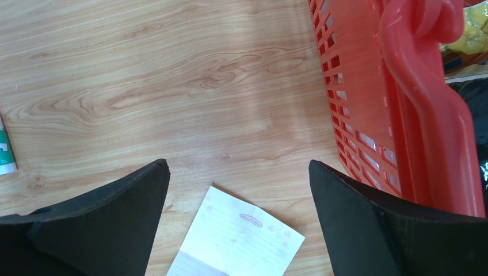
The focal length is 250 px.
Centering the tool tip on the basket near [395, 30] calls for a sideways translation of 6 centimeters to the right.
